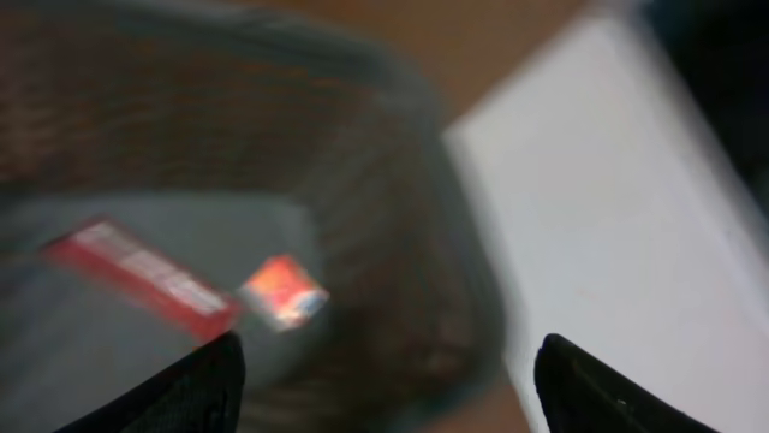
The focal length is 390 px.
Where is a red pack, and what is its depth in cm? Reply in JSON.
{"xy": [138, 274], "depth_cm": 38.9}
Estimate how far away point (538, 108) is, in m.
0.602
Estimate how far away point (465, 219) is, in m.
0.334
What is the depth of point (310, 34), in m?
0.285
